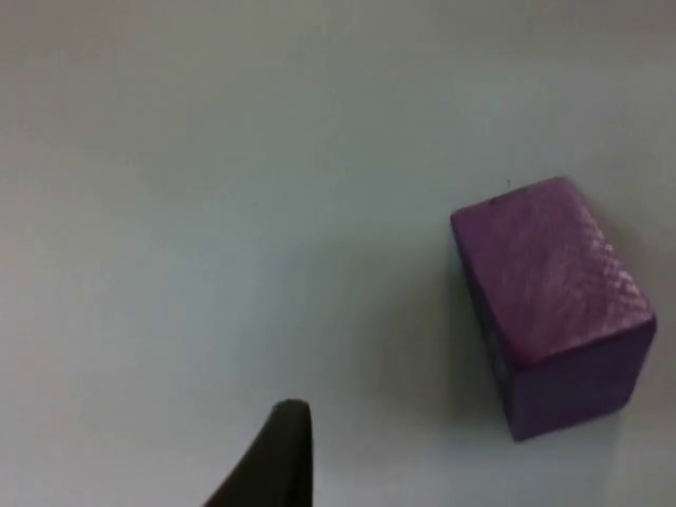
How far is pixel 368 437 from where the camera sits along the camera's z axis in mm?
162

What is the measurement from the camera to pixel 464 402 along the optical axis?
0.531 ft

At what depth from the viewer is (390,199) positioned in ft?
0.504

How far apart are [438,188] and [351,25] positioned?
43 millimetres

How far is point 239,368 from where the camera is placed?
0.157 meters

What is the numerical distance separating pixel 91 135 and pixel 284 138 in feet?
0.145

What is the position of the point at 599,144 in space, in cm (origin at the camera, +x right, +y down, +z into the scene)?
(6.3, -3.1, 15.5)

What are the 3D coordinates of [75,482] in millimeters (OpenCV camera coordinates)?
(-64, 51, 158)

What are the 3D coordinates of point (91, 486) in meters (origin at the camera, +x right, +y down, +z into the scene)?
(-0.060, 0.052, 0.159)

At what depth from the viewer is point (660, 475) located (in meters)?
0.167

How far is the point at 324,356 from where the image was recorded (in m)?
0.158

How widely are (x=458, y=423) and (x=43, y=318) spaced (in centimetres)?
10.4

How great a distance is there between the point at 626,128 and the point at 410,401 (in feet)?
0.276

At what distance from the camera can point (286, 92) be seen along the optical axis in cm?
15.0

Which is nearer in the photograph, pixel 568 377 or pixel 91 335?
pixel 568 377

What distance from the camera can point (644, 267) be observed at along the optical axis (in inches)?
6.28

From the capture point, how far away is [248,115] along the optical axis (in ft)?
0.491

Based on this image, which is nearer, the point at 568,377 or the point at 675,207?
the point at 568,377

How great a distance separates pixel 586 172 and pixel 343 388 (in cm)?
7.8

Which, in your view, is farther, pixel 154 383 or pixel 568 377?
pixel 154 383

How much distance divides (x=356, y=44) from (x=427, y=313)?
0.066 metres
